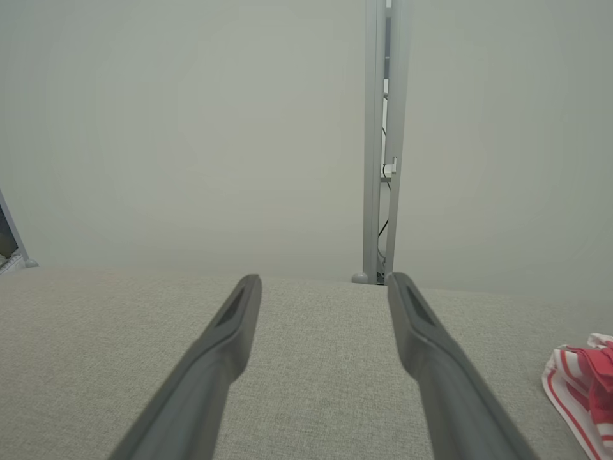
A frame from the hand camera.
**Estimate how far pixel (258, 135) lies from pixel (253, 413) in the physical scene. Answer in inches.**
22.0 in

**Estimate how far pixel (295, 137) lies from pixel (516, 239) in the physical scene. Answer in inches.**
19.7 in

**Estimate how far pixel (8, 191) lies from pixel (333, 66) in the physical scene. Answer in inches.**
34.7 in

**What's nearer the camera in this picture, pixel (295, 137) or pixel (8, 191)?**
pixel (295, 137)

**how far away is pixel (258, 135) from the camera in this shot
Answer in inches.**
26.6 in

**Tell me how far into the scene pixel (516, 239) sits, measured from the camera. Answer in inches.**
24.5 in

**Judging by depth only, is pixel (111, 255) nearer to the viewer than pixel (333, 66)?**
no

